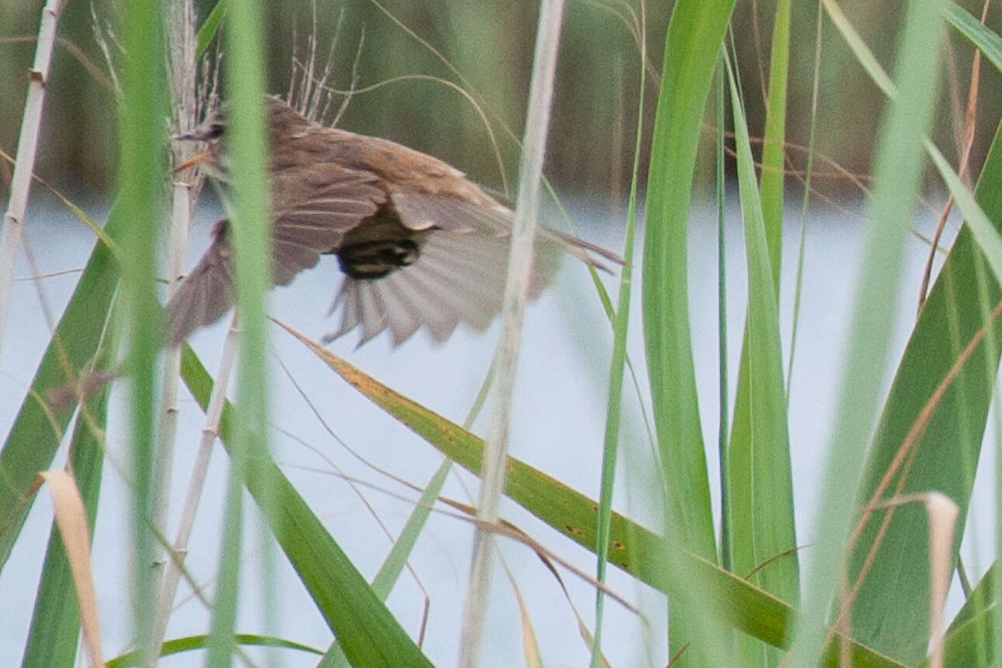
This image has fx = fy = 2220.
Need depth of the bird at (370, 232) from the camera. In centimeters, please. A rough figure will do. Roughly 85 centimeters.
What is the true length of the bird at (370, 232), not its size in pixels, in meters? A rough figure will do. It's about 0.17 meters long.
